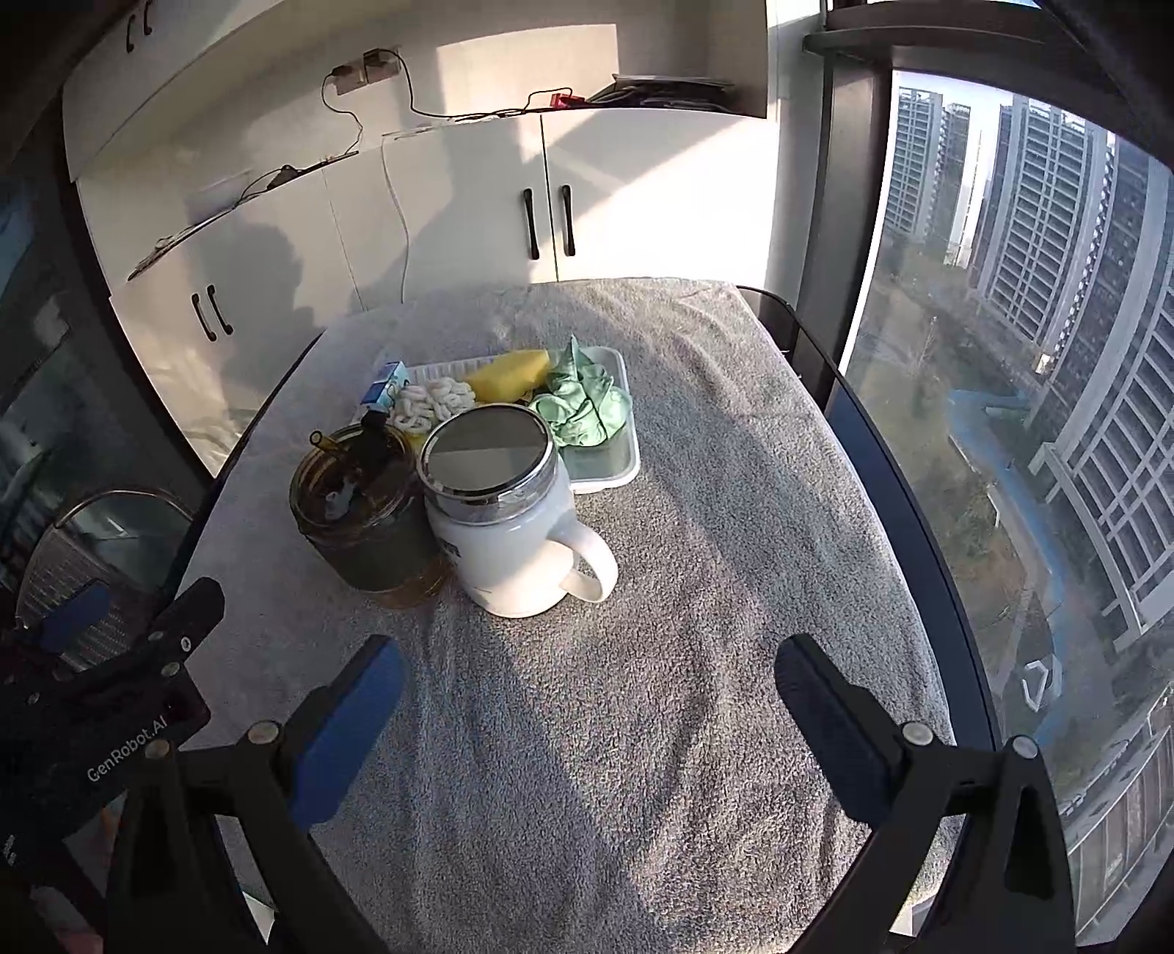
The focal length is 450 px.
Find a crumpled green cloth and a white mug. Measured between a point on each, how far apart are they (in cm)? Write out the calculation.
Crumpled green cloth: pixel (584, 404), depth ≈ 34.9 cm
White mug: pixel (514, 536), depth ≈ 23.4 cm
Gap in the image plane ≈ 10.3 cm
Depth gap = 34.9 - 23.4 = 11.5 cm
Straight-line distance = √(gap in the image plane² + depth gap²) = √(10.3² + 11.5²) = 15.4 cm
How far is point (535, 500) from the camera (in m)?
0.230
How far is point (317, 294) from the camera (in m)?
0.687
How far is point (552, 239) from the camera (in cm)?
65.9
